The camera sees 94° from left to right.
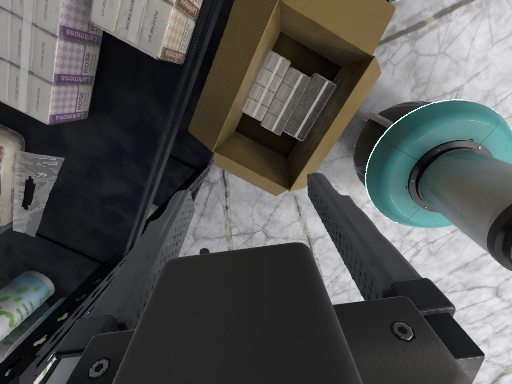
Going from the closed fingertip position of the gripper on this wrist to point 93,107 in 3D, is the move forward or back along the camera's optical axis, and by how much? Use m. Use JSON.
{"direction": "forward", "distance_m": 0.185}

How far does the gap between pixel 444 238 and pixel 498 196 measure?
88.5cm

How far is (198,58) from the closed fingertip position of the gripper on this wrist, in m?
0.272

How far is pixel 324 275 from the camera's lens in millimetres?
1279

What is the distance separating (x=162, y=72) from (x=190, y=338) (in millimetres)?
363

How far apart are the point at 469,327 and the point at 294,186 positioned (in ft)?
4.730

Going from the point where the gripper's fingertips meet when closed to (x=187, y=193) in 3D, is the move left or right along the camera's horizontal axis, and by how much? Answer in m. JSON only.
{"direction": "left", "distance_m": 0.041}

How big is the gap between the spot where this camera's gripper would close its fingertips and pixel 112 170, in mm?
324

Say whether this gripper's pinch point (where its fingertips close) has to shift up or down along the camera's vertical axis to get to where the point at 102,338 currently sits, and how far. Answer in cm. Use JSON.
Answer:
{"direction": "down", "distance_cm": 3.6}

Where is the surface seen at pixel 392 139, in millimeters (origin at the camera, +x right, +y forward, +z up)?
(351, 616, 135)

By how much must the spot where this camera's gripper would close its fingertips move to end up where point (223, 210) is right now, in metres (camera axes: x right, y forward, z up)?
(-0.156, 1.010, -0.091)

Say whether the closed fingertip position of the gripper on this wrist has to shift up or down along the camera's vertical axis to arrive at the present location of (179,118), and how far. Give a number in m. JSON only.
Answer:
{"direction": "up", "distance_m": 0.120}

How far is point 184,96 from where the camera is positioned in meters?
0.366

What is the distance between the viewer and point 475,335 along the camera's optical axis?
52.84 inches

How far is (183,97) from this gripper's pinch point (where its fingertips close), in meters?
0.267

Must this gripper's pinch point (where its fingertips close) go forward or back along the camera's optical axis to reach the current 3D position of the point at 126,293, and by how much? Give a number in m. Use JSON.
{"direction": "back", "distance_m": 0.083}

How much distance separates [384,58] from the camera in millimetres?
855

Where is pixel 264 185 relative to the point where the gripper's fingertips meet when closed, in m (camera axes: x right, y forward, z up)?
(0.032, 0.613, 0.022)

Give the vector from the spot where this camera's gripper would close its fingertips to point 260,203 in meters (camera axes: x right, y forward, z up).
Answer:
(0.026, 0.974, -0.055)

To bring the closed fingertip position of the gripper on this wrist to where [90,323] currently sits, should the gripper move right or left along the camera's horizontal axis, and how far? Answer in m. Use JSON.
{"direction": "left", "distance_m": 0.046}
